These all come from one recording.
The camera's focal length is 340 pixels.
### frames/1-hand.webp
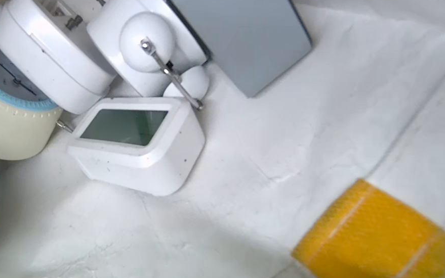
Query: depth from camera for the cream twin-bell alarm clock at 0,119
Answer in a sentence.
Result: From where the picture was taken, the cream twin-bell alarm clock at 0,119 is about 200 mm away.
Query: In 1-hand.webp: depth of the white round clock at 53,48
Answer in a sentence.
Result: Measured from the camera, the white round clock at 53,48 is 199 mm away.
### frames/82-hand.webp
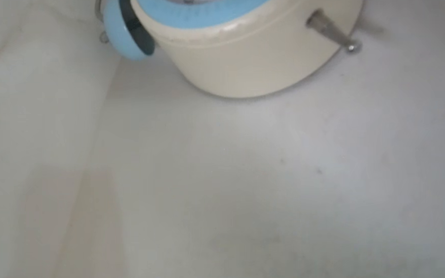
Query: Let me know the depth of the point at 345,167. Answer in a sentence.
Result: The point at 345,167 sits 139 mm from the camera.
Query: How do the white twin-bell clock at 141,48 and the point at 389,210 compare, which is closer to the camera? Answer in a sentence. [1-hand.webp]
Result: Comparing the white twin-bell clock at 141,48 with the point at 389,210, the nearer to the camera is the point at 389,210.
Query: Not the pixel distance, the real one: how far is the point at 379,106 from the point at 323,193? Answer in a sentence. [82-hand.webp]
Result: The vector from the point at 379,106 to the point at 323,193 has a length of 35 mm.
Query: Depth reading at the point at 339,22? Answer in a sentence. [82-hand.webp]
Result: The point at 339,22 appears at a camera distance of 144 mm.
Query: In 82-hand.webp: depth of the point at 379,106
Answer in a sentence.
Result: In camera coordinates, the point at 379,106 has a depth of 143 mm.
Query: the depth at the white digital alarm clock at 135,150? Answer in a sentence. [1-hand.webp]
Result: Looking through the camera, the white digital alarm clock at 135,150 is about 192 mm away.
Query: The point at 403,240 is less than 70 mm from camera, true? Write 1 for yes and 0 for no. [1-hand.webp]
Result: 0
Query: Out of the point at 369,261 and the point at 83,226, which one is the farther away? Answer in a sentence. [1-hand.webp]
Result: In terms of distance to the camera, between the point at 369,261 and the point at 83,226 the larger belongs to the point at 83,226.
